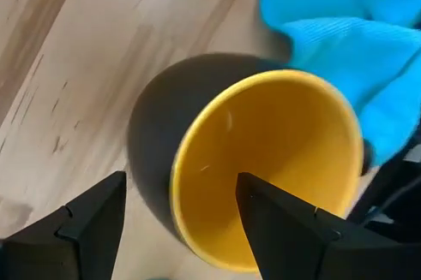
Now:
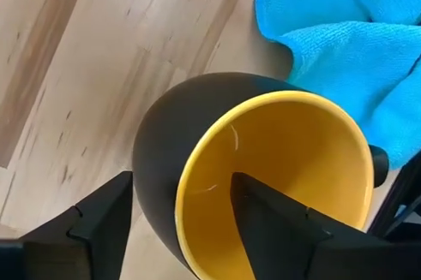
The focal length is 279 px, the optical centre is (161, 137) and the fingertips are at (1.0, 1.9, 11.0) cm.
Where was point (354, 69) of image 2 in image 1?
[351, 64]
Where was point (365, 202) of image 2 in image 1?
[350, 189]
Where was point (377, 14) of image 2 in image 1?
[377, 13]
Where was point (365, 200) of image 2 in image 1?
[350, 188]
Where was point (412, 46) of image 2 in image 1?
[406, 48]
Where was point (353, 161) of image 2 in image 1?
[343, 150]
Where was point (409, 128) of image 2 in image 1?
[395, 127]
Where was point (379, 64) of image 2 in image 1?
[375, 61]
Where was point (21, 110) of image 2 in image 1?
[17, 73]
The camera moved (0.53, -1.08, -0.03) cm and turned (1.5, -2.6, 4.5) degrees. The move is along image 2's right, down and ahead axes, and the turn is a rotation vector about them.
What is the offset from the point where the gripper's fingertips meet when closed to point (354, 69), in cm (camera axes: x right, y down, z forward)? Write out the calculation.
Match in image 1: (351, 64)
Lens distortion: small
Without the rotation = (351, 64) rotated by (-1.5, 2.6, -4.5) degrees = (362, 54)
Disparity in y = 54 - 69 = -15 px
Pixels from centre = 54 - 137 = -83 px
Depth = (focal length * move down - pixels from centre * move ahead) / disparity = (279 * (-1.08) - (-83) * (-0.03)) / (-15) = (-301.32 - 2.49) / (-15) = -303.81 / (-15) = 20.3 cm
Right of the camera ≈ 14.3 cm
Down from the camera ≈ -5.0 cm
Offset = (right, down, depth) - fingertips = (14.3, -5.0, 20.3) - (1.0, 1.9, 11.0) = (13.3, -6.9, 9.3) cm
Would the fingertips close on that exact spot? no
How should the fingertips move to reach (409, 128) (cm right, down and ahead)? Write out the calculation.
Match in image 1: (395, 127)
Lens distortion: small, but the point shifts too little to triangulate reliably
Estimated depth ≈ 22.5 cm
Right of the camera ≈ 20.3 cm
Down from the camera ≈ -0.7 cm
Offset = (right, down, depth) - fingertips = (20.3, -0.7, 22.5) - (1.0, 1.9, 11.0) = (19.3, -2.6, 11.5) cm
Would the fingertips close on that exact spot? no
